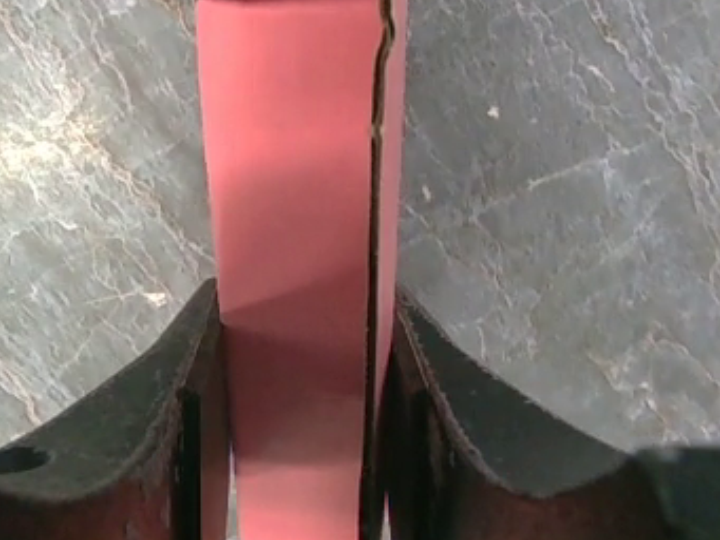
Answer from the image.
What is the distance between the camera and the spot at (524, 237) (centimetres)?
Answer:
22.1 cm
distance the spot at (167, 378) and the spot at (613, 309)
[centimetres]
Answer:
16.7 cm
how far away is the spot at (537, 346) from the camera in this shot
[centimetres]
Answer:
23.8 cm
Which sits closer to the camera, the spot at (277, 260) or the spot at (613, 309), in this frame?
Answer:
the spot at (277, 260)
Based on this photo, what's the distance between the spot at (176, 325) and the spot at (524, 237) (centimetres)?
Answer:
12.4 cm
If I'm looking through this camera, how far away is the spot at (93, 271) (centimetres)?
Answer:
20.2 cm
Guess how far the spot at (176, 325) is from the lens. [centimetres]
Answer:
12.1 cm
